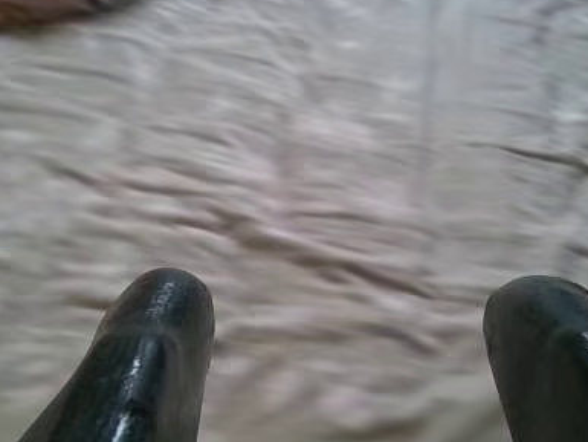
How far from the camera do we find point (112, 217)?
0.496 meters

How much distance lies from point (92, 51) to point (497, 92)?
17.39 inches

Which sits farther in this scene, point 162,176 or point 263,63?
point 263,63

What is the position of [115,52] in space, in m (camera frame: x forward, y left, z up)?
(0.668, 0.190, 0.177)

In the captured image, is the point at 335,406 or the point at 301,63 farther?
the point at 301,63

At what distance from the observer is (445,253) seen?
1.655 ft

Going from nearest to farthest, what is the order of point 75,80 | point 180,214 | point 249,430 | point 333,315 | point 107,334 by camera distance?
point 107,334
point 249,430
point 333,315
point 180,214
point 75,80

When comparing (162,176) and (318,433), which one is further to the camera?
(162,176)

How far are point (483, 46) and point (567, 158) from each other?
215 millimetres

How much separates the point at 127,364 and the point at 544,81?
742mm

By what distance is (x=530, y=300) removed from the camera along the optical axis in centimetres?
8.8

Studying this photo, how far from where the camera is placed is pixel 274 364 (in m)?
0.409

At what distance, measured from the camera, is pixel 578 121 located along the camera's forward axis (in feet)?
2.180

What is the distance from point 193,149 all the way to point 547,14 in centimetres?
55.5

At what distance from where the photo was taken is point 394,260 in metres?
0.491

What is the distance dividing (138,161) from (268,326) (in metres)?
0.209

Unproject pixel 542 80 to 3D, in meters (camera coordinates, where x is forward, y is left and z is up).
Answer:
(0.721, -0.290, 0.164)

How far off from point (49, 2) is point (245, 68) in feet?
0.731

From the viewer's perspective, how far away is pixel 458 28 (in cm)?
79.2

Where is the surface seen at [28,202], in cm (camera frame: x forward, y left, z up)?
(49.7, 21.3, 1.4)

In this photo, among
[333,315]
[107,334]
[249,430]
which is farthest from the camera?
[333,315]

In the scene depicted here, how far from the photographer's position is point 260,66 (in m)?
0.682

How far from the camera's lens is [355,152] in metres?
0.591
